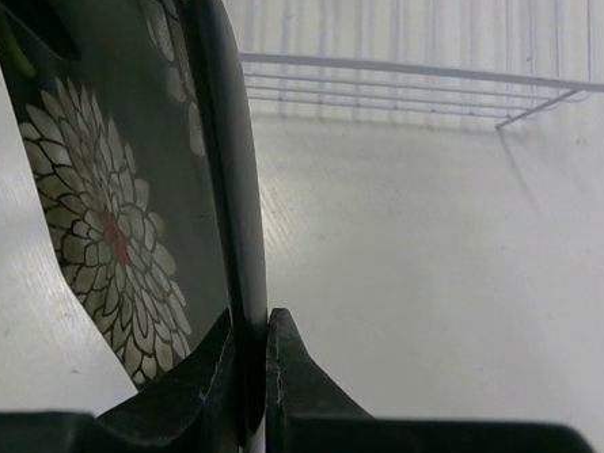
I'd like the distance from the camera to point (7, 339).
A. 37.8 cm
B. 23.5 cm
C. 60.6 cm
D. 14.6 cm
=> A
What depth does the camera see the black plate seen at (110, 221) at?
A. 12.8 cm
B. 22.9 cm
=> B
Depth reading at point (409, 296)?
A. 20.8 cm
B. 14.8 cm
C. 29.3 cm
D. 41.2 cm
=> D
